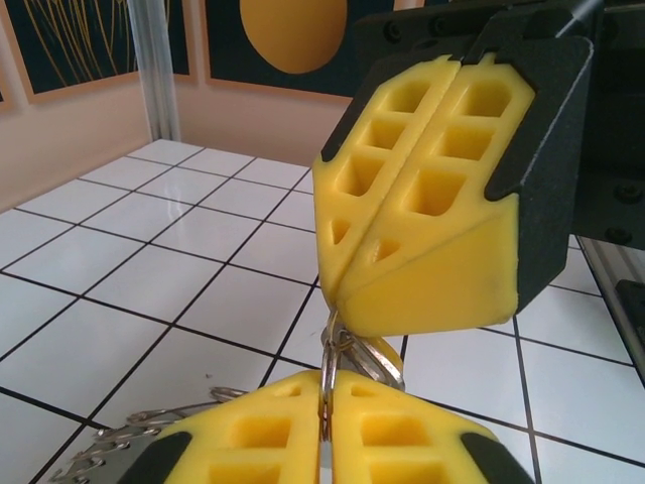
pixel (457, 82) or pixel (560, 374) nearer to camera Going with pixel (457, 82).
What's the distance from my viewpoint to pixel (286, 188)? 59.9 centimetres or so.
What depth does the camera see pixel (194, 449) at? About 6.0 centimetres from the camera.
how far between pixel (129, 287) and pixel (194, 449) Around 37.0 centimetres, point to point.
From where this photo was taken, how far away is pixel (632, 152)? Its depth is about 10.3 centimetres.
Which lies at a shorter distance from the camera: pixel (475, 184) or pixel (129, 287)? Pretty sure it's pixel (475, 184).
